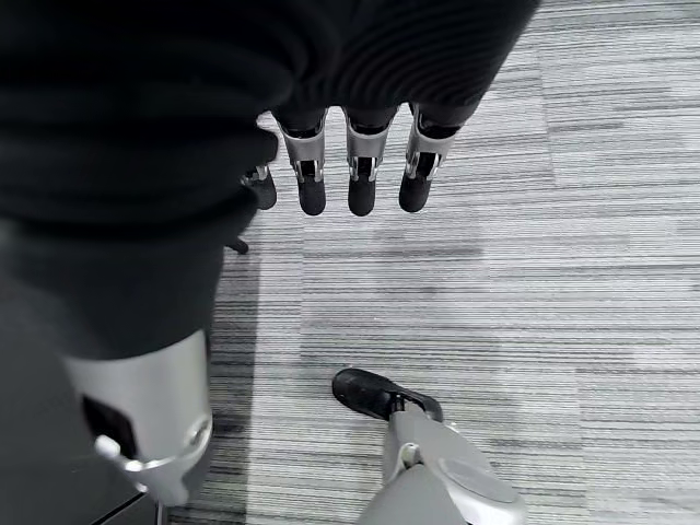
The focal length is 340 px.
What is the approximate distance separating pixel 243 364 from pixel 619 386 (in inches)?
24.77

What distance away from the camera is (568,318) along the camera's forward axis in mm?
572

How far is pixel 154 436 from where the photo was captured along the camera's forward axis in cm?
7.9

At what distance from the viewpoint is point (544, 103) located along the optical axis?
64.2 cm

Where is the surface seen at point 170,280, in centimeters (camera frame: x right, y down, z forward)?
(-3.0, 0.0, 6.3)

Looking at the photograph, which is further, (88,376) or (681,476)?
(681,476)

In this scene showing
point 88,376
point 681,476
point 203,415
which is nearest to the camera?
point 88,376

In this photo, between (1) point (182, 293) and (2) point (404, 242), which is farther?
(2) point (404, 242)

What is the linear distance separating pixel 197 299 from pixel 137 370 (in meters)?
0.017

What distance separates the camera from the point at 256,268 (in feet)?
2.225

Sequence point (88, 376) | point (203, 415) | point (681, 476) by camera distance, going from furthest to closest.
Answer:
1. point (681, 476)
2. point (203, 415)
3. point (88, 376)

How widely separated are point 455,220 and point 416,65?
598 mm

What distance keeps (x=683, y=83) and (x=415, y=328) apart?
2.156 feet

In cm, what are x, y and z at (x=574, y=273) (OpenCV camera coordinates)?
(40.8, -0.9, 58.3)

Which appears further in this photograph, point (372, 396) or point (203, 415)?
point (372, 396)

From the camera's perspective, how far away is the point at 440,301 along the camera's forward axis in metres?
0.610

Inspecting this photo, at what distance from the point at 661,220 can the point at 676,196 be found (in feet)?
0.171

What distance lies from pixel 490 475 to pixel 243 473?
1.579 ft

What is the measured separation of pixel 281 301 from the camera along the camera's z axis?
658 millimetres

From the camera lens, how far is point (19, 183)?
0.156 feet

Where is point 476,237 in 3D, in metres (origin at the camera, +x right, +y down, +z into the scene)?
(0.258, -0.074, 0.619)

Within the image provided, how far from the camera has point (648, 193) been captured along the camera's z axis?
0.586 meters

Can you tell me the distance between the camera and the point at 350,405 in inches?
23.09
